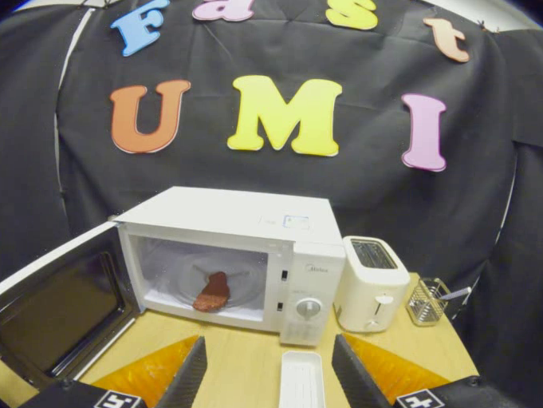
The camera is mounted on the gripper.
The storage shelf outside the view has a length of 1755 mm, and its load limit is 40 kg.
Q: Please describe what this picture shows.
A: An open white microwave with a brown object inside stands beside a toaster and a wire holder on a table, in front of a black backdrop bearing colourful letters, with two gripper fingers in the foreground.
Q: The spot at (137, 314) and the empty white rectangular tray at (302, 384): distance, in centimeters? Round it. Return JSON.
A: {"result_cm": 38}
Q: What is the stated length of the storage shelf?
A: 1755 mm
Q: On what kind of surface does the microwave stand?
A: A light wooden table
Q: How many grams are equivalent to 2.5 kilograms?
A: There are 2500 grams in 2.5 kilograms.
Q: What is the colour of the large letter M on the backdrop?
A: The letter M is yellow.
